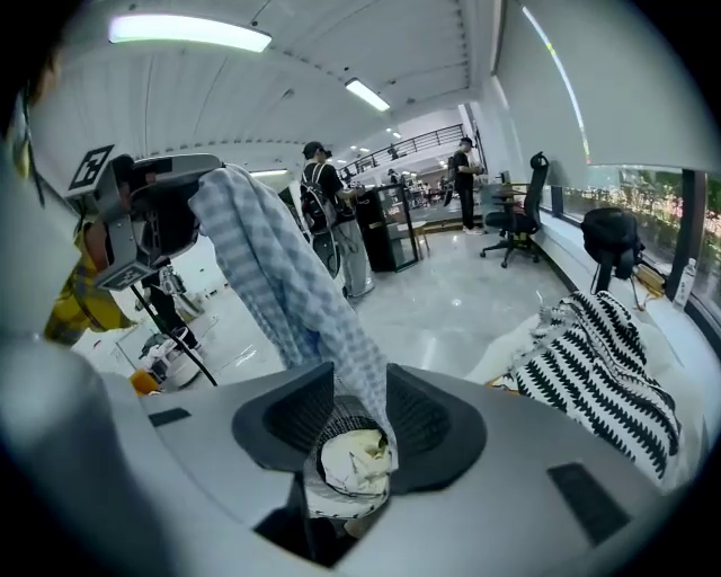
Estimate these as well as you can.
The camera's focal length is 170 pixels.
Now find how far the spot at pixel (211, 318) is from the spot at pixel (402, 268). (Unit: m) 3.73 m
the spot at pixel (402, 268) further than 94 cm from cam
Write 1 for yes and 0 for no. 1
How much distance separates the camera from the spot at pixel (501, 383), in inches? 16 in
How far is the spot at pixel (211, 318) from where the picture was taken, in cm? 276 cm
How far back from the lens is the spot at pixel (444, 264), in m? 1.91 m
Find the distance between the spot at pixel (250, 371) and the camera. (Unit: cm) 120 cm
